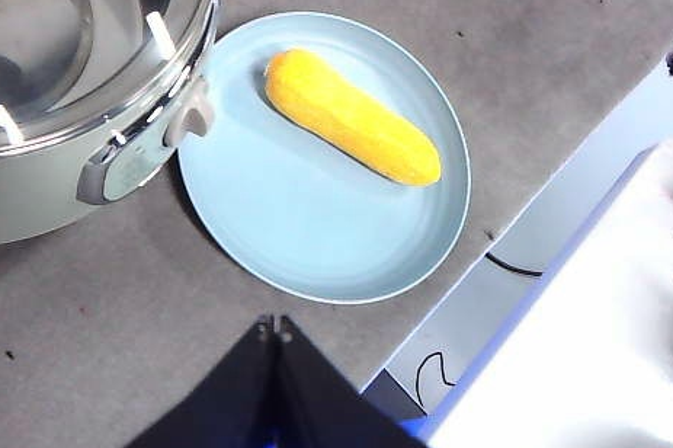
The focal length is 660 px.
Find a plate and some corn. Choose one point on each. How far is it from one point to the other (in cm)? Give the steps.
Plate: pixel (329, 232), depth ≈ 41.5 cm
Corn: pixel (307, 88), depth ≈ 41.0 cm
Difference across the image ≈ 9.1 cm
Depth difference = 41.5 - 41.0 = 0.5 cm
Distance = sqrt(difference across the image^2 + depth difference^2) = sqrt(9.1^2 + 0.5^2) = 9.1 cm
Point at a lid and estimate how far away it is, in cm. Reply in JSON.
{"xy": [3, 22], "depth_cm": 37.0}
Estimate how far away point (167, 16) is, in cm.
29.1
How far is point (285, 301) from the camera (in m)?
0.399
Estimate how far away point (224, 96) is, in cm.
42.0
